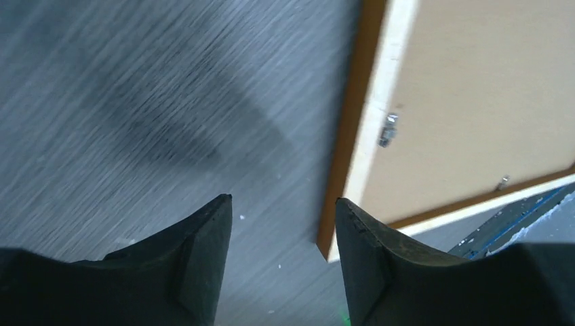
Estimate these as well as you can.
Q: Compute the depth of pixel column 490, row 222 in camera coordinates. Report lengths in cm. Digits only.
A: 36
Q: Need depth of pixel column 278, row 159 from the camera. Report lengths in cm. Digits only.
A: 17
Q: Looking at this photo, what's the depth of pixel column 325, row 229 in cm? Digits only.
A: 22
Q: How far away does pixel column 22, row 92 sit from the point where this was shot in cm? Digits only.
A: 11
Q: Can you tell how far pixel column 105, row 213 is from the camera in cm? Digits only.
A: 15
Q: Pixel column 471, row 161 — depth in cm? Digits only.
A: 25
